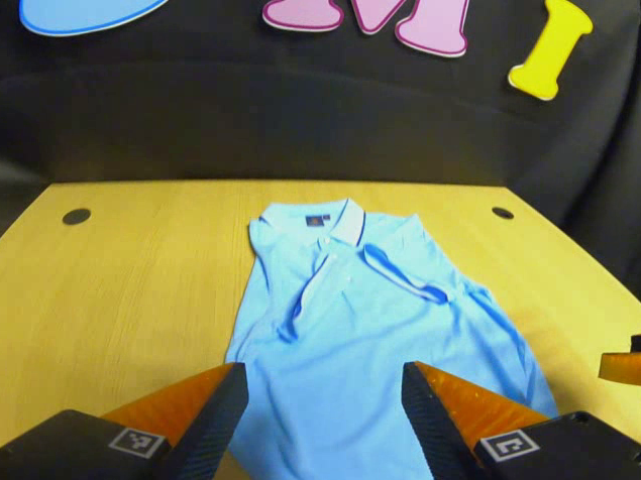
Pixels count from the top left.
### Give the pixel coordinates of the collar.
(345, 224)

